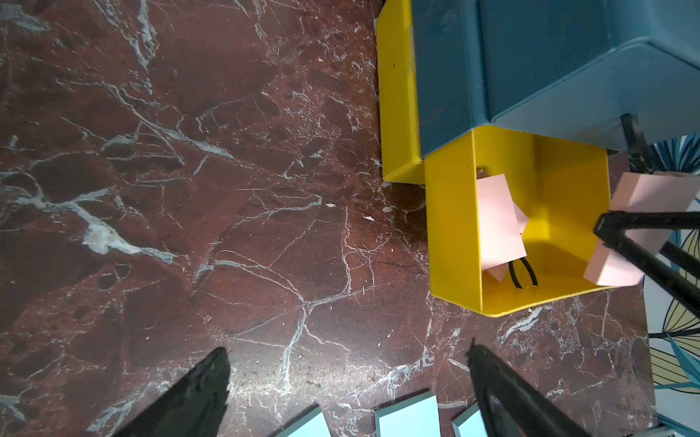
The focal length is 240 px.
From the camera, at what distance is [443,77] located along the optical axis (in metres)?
0.203

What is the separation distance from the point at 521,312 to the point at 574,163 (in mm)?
217

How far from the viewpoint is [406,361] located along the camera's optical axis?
0.959 ft

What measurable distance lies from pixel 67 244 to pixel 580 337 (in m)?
0.683

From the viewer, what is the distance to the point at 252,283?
0.793 ft

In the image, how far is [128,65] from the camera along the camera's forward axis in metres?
0.226

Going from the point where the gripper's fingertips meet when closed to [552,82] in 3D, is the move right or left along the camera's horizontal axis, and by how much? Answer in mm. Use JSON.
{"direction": "right", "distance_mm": 108}

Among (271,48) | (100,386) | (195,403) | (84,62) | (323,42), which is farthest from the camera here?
(323,42)

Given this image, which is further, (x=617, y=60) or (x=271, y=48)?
(x=271, y=48)

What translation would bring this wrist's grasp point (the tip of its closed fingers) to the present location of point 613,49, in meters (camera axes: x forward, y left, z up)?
(0.013, -0.117, 0.120)

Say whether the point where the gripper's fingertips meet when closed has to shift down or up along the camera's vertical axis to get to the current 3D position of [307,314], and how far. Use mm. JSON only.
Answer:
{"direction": "down", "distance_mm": 44}

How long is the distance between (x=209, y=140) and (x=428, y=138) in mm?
213

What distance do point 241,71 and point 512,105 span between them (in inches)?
10.12

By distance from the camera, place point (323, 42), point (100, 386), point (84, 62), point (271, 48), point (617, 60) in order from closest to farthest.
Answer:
1. point (617, 60)
2. point (100, 386)
3. point (84, 62)
4. point (271, 48)
5. point (323, 42)

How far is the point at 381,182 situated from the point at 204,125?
0.660ft

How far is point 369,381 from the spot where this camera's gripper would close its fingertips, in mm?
216

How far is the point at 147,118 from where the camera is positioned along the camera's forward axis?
0.742 feet

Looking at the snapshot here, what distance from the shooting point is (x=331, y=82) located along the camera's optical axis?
0.986 ft

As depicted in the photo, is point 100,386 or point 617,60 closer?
point 617,60

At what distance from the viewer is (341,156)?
0.293 meters

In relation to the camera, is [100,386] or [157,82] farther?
[157,82]

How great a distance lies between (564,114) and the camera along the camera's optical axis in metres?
0.161

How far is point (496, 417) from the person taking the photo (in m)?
0.080

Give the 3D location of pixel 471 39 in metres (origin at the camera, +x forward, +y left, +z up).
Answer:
(0.177, -0.089, 0.122)

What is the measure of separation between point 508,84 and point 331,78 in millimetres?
208

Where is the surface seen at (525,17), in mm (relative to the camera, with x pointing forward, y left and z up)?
(143, -103, 110)

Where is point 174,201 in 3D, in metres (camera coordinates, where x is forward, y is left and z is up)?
(0.226, 0.162, 0.014)
